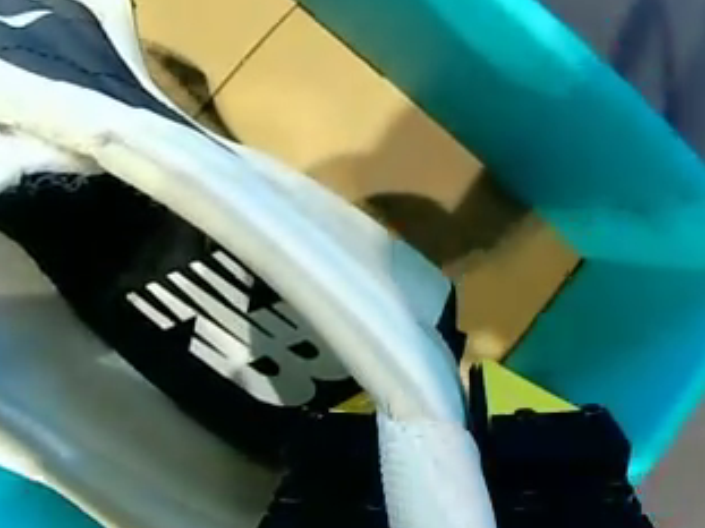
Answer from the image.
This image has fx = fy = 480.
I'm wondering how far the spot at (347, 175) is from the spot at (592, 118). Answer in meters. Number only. 0.144
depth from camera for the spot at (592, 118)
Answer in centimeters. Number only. 11.8
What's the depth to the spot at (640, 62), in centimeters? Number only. 23.1
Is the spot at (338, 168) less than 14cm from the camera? Nope.
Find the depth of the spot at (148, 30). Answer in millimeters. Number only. 246
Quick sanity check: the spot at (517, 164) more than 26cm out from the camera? Nope.
